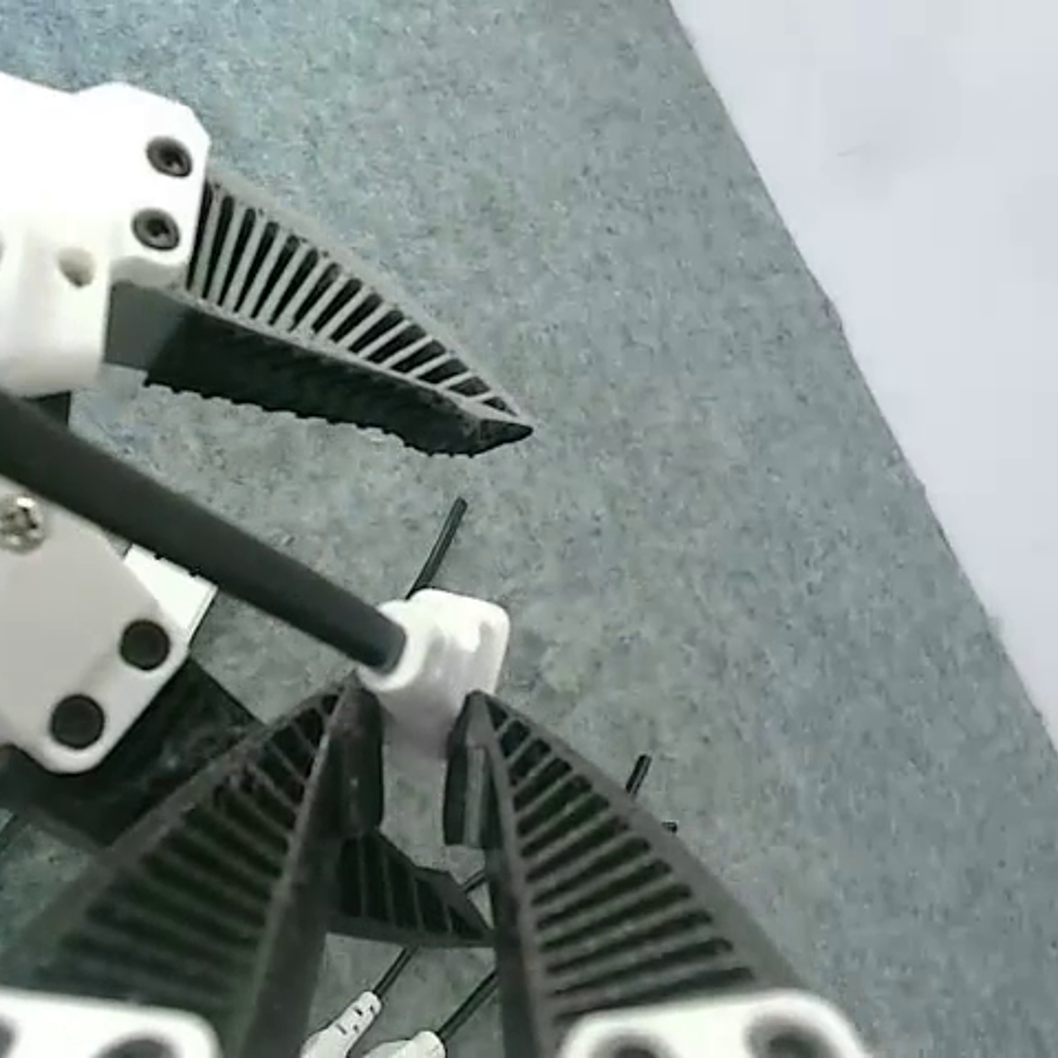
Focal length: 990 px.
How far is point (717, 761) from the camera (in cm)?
39.4
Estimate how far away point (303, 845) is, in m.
0.097
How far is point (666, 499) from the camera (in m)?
0.438
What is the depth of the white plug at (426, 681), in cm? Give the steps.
Actual size ≈ 2.0 cm
Endpoints: (407, 739), (455, 595)
Apparent size = √((455 − 407)² + (739 − 595)²) = 152 px
Distance = focal length × actual size ÷ apparent size = 990 × 2.0 ÷ 152 = 13.0 cm
